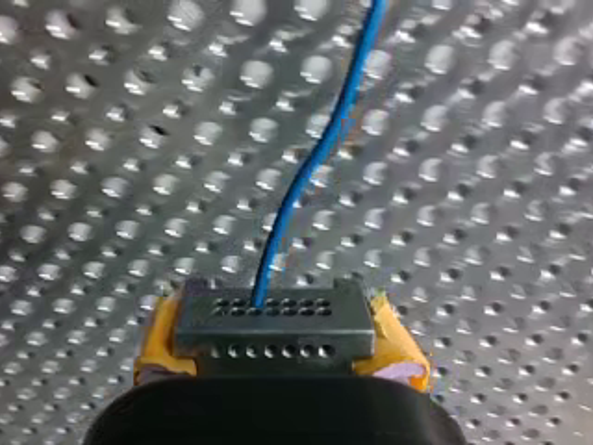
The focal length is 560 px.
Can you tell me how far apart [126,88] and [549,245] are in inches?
6.74

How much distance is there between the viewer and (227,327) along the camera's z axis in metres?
0.112

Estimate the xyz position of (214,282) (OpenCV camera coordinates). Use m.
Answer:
(-0.036, 0.026, 0.239)

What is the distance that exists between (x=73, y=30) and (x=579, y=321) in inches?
9.16

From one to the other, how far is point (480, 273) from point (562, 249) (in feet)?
0.104

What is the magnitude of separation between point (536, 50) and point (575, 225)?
74 millimetres

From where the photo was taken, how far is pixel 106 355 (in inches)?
10.50

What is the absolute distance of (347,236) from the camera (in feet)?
0.741

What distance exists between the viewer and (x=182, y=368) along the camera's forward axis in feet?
0.364

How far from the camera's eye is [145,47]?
18.2 cm

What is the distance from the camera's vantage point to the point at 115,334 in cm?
25.9

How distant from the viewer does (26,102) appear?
19.3 cm

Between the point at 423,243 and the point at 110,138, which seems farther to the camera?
the point at 423,243

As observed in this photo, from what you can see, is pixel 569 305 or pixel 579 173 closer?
pixel 579 173

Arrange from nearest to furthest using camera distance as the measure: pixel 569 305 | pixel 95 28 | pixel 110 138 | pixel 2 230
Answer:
1. pixel 95 28
2. pixel 110 138
3. pixel 2 230
4. pixel 569 305

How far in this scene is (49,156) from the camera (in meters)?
0.205

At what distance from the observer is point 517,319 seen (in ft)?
0.820

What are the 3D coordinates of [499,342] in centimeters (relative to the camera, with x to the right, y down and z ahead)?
(9.1, 5.4, 25.8)

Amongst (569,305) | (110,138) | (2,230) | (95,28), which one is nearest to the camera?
(95,28)

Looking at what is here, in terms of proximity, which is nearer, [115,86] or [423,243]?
[115,86]

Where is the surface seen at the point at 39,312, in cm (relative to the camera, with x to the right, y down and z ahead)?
(-11.8, 4.1, 25.0)

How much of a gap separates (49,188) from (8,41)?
0.184 feet
